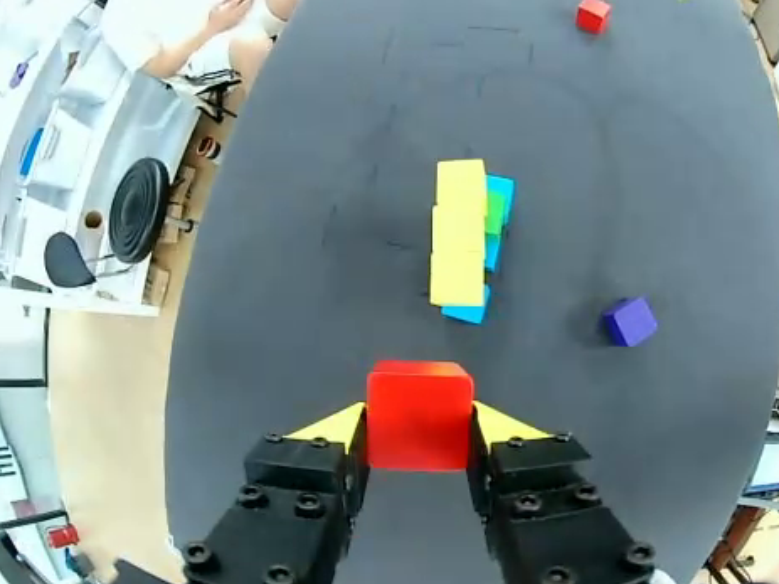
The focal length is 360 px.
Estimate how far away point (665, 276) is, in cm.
25.8
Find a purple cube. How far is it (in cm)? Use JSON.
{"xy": [630, 320], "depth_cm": 23.5}
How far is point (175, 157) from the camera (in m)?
1.236
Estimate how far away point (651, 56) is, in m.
0.281
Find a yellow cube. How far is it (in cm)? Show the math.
Location: (455, 270)
Edges: (456, 251), (456, 305)
Apparent size = 305 - 251 = 54 px
Physical size ~ 3.2 cm
Depth = focal length * physical size / apparent size = 360 * 3.2 / 54 = 21.3 cm
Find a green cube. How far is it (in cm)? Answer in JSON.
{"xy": [495, 214], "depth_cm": 24.2}
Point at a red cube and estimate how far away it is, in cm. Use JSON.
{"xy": [421, 401], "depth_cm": 10.2}
